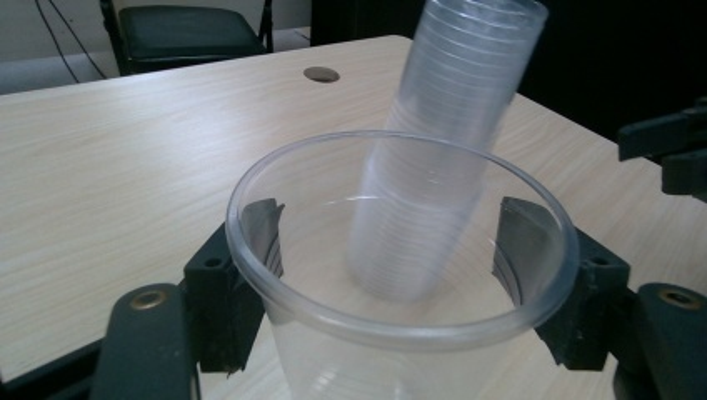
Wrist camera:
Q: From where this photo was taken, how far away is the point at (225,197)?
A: 30 cm, roughly.
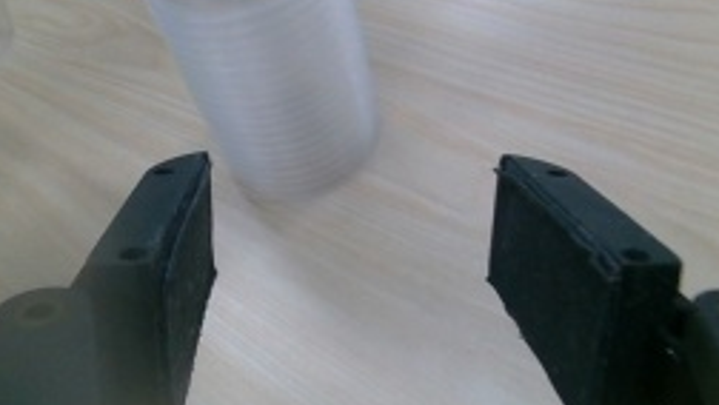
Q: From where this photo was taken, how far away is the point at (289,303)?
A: 23 cm, roughly.
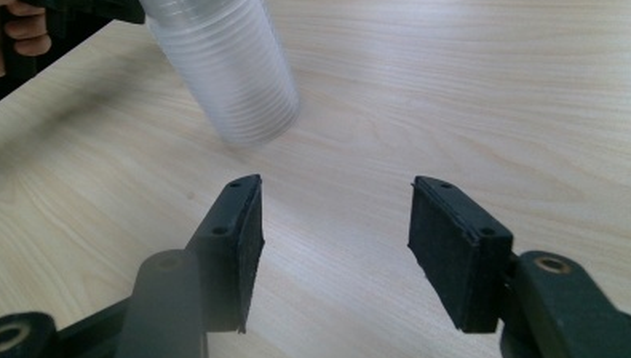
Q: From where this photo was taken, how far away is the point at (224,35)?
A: 19 cm, roughly.
